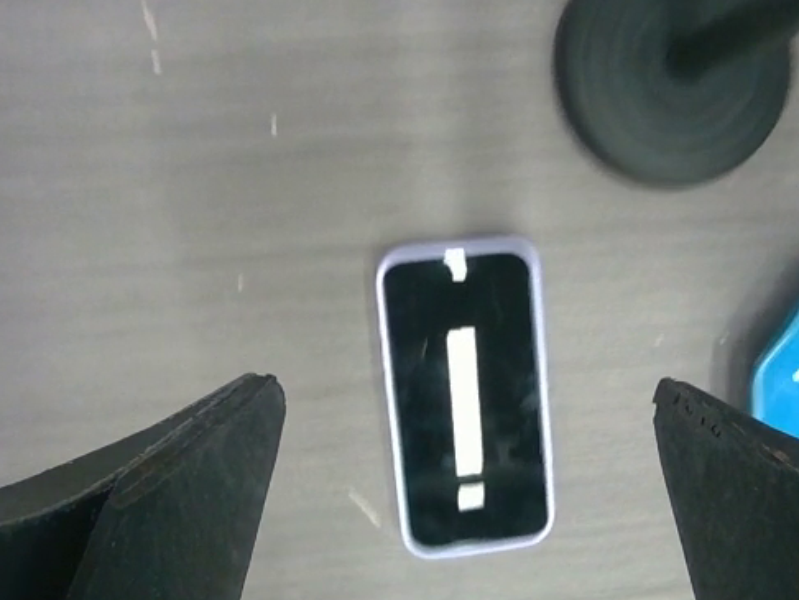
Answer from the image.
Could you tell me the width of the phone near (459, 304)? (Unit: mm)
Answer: 76 millimetres
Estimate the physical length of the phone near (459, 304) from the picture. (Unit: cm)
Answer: 15.4 centimetres
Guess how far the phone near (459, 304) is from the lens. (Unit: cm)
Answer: 30.0 centimetres
